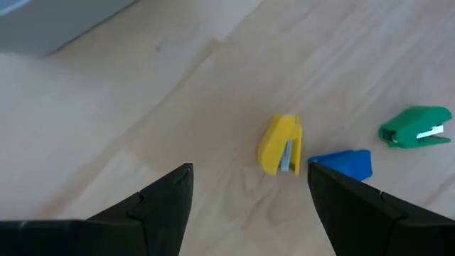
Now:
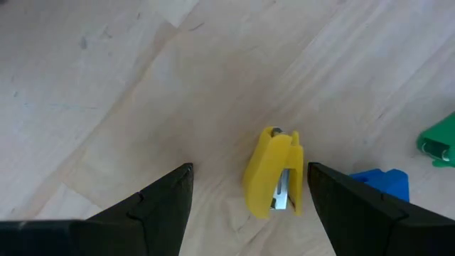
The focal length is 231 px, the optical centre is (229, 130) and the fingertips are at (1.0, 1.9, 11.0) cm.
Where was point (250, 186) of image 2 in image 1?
[264, 151]
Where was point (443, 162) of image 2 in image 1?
[394, 144]
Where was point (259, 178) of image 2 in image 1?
[271, 144]
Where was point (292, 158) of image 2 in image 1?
[294, 133]
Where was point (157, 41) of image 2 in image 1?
[205, 52]
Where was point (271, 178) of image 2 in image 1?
[279, 146]
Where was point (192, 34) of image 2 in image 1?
[232, 47]
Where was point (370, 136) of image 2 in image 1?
[346, 125]
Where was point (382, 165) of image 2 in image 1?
[354, 146]
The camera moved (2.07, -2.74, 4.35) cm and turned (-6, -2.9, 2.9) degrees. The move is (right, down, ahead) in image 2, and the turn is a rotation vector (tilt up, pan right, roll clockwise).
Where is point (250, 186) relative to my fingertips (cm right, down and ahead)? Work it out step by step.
Match in image 1: (264, 151)
Lens distortion: small
With the camera's turn undone = (264, 151) rotated by (6, 2.9, -2.9) degrees = (276, 125)
Disparity in y = 125 - 186 = -61 px
Pixels from centre = 125 - 130 = -5 px
Depth = (focal length * move down - pixels from centre * move ahead) / disparity = (231 * (-2.74) - (-5) * 4.35) / (-61) = (-632.94 - (-21.75)) / (-61) = -611.19 / (-61) = 10.0 cm
Right of the camera = (x - centre x) * depth / focal length = (250 - 229) * 10.0 / 231 = 0.9 cm
Down from the camera = (y - centre y) * depth / focal length = (186 - 130) * 10.0 / 231 = 2.4 cm
Offset = (right, down, depth) - fingertips = (0.9, 2.4, 10.0) - (1.0, 1.9, 11.0) = (-0.1, 0.5, -1.0) cm
If I closed now, would that point be between the fingertips? yes
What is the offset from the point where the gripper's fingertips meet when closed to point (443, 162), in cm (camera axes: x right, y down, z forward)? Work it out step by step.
Match in image 1: (394, 144)
Lens distortion: small
With the camera's turn undone = (394, 144) rotated by (6, 2.9, -2.9) degrees = (412, 111)
Disparity in y = 111 - 162 = -51 px
Pixels from centre = 111 - 130 = -19 px
Depth = (focal length * move down - pixels from centre * move ahead) / disparity = (231 * (-2.74) - (-19) * 4.35) / (-51) = (-632.94 - (-82.65)) / (-51) = -550.29 / (-51) = 10.8 cm
Right of the camera = (x - centre x) * depth / focal length = (443 - 229) * 10.8 / 231 = 10.0 cm
Down from the camera = (y - centre y) * depth / focal length = (162 - 130) * 10.8 / 231 = 1.5 cm
Offset = (right, down, depth) - fingertips = (10.0, 1.5, 10.8) - (1.0, 1.9, 11.0) = (9.0, -0.4, -0.2) cm
If I closed now, would that point be between the fingertips? no
